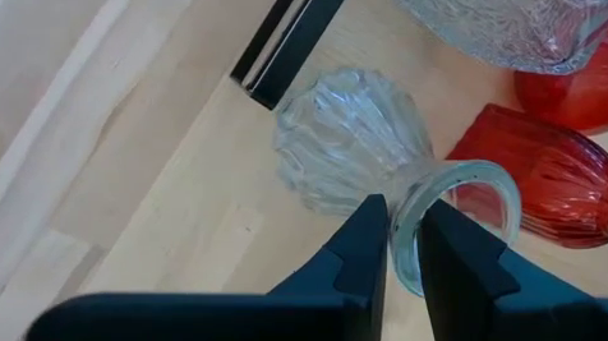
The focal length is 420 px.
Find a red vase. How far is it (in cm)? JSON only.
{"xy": [588, 206], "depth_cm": 17.4}
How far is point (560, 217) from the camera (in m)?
0.183
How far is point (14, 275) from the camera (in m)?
0.301
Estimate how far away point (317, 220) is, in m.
0.375
